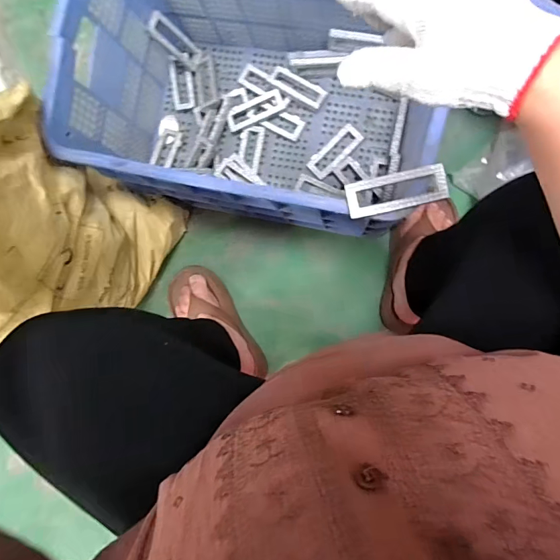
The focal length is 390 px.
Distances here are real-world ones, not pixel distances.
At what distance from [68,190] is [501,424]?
54.0 centimetres

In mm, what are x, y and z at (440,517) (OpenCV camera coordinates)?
(68, 99, 167)

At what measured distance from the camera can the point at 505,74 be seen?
0.731 feet

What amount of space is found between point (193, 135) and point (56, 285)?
428 millimetres

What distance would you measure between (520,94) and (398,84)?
0.08 meters

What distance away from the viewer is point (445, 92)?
242mm

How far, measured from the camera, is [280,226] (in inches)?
30.67

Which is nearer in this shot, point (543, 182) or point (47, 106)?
point (543, 182)

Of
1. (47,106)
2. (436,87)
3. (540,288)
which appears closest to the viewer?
(436,87)

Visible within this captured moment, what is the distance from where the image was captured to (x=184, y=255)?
0.80 meters

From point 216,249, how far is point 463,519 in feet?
2.23

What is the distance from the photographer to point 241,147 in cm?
76.5

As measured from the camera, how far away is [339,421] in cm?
20.2

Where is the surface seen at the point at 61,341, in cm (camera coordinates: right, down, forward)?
(-19.5, 5.4, 35.3)

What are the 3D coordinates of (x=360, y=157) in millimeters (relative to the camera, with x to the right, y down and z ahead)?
(152, -232, 727)

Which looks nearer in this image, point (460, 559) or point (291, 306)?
point (460, 559)

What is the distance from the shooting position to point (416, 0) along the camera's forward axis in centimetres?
24.9

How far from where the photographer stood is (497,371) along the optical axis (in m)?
0.21

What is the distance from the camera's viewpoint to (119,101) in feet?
2.19

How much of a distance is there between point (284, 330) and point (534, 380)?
0.62 metres

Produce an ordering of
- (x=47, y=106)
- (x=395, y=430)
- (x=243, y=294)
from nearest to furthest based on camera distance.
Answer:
(x=395, y=430) → (x=47, y=106) → (x=243, y=294)

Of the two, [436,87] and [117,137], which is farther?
[117,137]

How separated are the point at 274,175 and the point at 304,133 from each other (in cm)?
10.0
